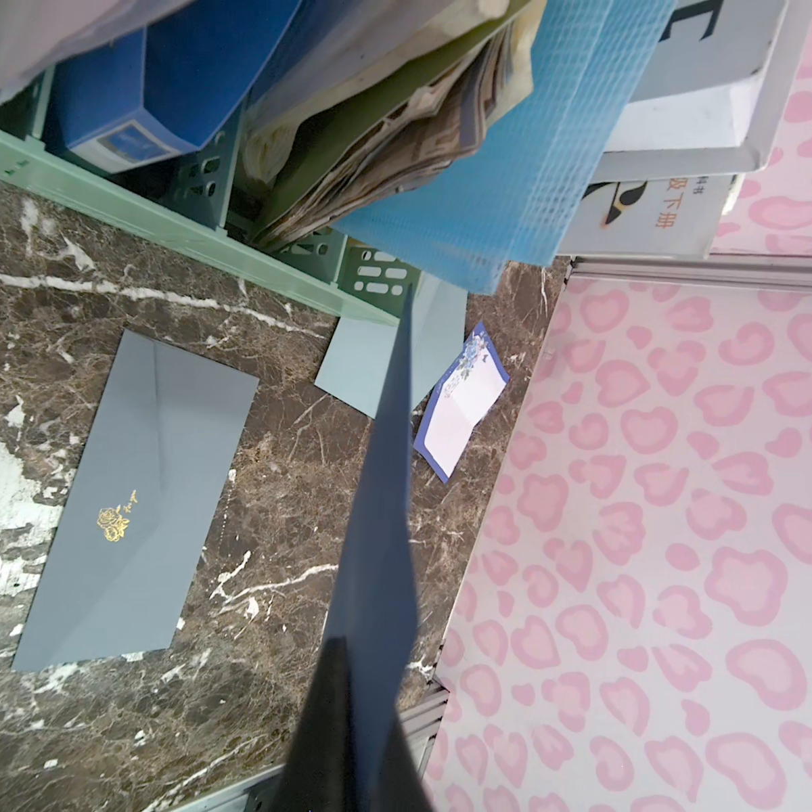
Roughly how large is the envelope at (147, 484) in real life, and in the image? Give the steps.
Real size: about 21.9 cm
Edge pixels: (89, 658), (192, 355)
Size in the image = sqrt((192 - 89)^2 + (658 - 355)^2) = 320 px
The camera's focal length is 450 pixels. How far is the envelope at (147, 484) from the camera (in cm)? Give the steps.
Depth = focal length * real size / size in the image = 450 * 21.9 / 320 = 30.8 cm
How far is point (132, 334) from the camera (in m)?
0.294
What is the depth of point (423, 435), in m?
0.528
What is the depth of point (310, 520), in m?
0.451
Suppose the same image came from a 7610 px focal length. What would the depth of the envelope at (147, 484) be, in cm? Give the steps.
Depth = focal length * real size / size in the image = 7610 * 21.9 / 320 = 520.8 cm
